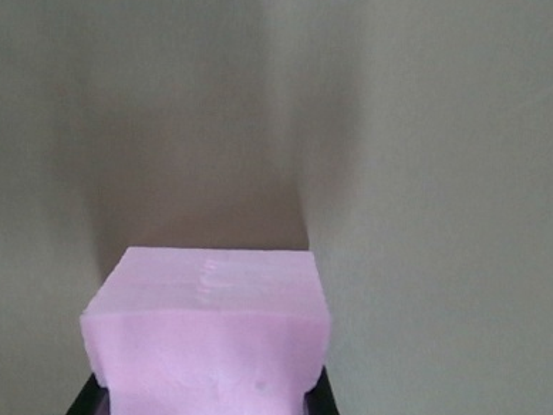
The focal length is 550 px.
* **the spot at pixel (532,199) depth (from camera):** 7.8 in
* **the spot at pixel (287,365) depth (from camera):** 5.5 in
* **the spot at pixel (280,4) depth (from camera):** 6.8 in
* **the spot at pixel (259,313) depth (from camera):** 5.3 in
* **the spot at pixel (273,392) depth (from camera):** 5.5 in
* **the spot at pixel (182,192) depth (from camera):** 7.3 in
